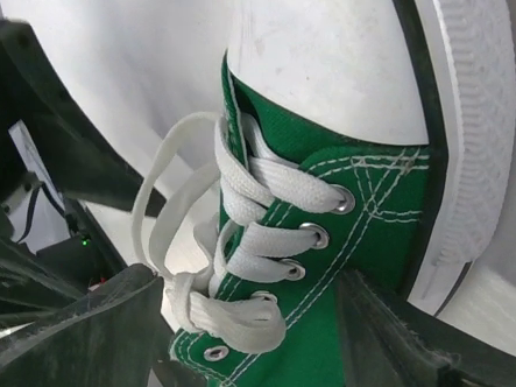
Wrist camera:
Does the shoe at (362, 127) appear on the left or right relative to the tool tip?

Going by the photo, right.

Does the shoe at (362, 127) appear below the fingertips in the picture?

No.

